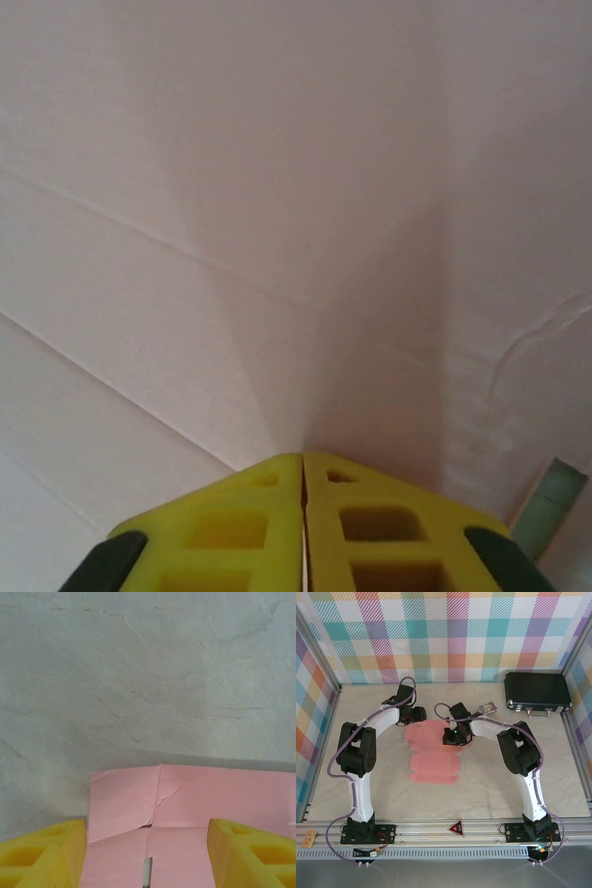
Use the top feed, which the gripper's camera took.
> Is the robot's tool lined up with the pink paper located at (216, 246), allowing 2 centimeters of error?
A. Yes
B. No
B. No
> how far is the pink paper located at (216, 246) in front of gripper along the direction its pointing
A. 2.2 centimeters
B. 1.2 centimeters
A. 2.2 centimeters
